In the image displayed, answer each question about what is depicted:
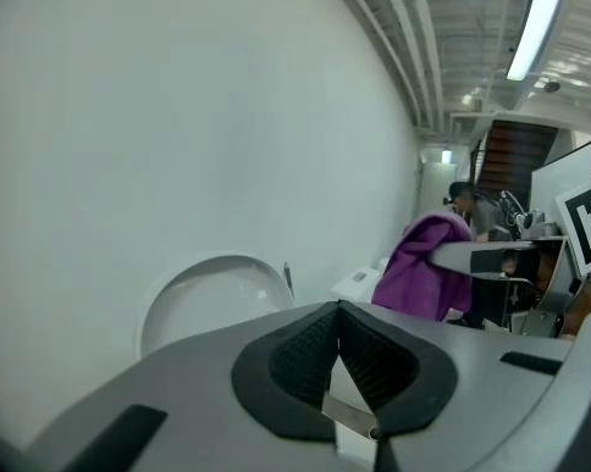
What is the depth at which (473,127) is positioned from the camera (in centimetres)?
209.4

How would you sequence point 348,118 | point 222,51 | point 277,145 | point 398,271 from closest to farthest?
point 398,271 < point 222,51 < point 277,145 < point 348,118

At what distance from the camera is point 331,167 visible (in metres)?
1.038

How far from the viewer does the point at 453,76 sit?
132.4 cm

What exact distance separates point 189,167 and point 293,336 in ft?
1.972

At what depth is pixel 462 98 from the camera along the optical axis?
167.6 cm

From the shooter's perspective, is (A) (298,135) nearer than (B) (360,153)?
Yes

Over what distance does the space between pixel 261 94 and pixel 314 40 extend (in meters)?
0.530

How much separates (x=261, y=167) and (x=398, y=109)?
7.207 ft

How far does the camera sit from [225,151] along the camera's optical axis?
0.587 m

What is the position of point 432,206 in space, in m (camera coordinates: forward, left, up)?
(3.847, -3.462, 0.675)

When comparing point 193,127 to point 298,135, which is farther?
point 298,135

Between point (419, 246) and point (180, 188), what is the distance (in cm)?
60.9

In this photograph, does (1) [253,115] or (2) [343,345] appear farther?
(1) [253,115]

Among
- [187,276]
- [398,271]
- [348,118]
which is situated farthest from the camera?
[348,118]

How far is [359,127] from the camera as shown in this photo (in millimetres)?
1183

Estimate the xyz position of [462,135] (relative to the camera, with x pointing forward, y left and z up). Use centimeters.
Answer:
(253.9, -344.1, 205.3)

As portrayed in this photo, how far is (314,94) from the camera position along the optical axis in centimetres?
78.9

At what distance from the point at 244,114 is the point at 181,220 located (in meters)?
0.422

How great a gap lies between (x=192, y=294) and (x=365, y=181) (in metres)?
1.468

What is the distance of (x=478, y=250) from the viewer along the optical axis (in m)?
0.114

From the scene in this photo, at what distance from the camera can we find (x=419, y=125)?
2443 mm

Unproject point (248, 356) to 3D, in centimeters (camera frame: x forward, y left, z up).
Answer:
(6.5, 1.9, -4.5)
